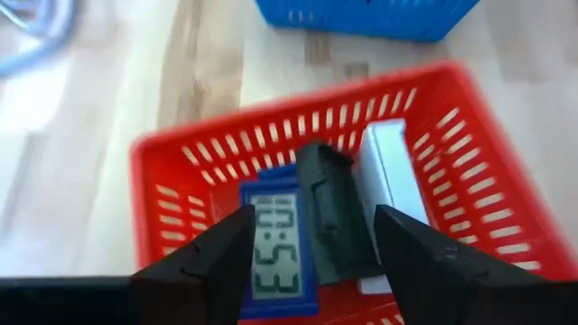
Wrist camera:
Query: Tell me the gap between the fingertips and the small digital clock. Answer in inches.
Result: 1.6 in
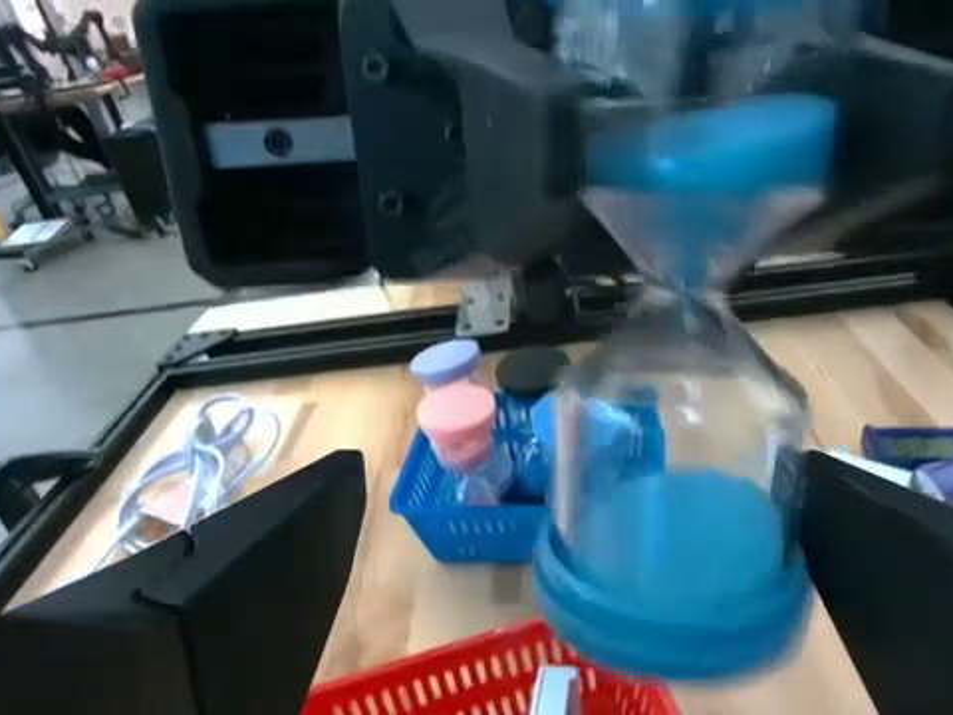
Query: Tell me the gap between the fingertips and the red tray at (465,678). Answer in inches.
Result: 8.5 in
